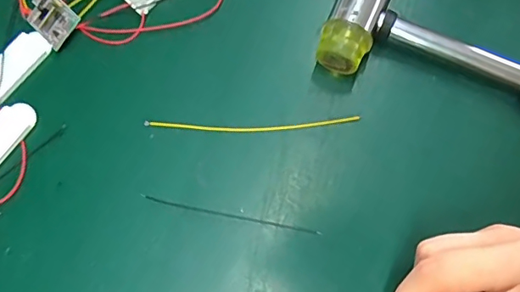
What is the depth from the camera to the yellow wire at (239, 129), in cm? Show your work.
Edges: (144, 124), (357, 120)
Real size across the view ≈ 12.9 cm
Size in pixels = √((357 - 144)² + (124 - 120)²) = 213 px
Focal length ≈ 490 px
Depth = focal length × real size / size in pixels = 490 × 12.9 / 213 = 29.7 cm
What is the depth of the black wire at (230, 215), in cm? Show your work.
Edges: (144, 197), (321, 234)
Real size across the view ≈ 10.6 cm
Size in pixels = √((321 - 144)² + (234 - 197)²) = 181 px
Depth = focal length × real size / size in pixels = 490 × 10.6 / 181 = 28.7 cm
